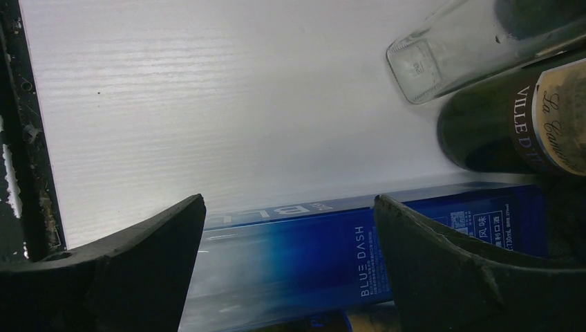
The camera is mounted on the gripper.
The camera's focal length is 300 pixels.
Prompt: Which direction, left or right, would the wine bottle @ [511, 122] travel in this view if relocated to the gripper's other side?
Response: Left.

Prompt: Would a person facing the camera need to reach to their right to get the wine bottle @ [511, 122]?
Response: No.

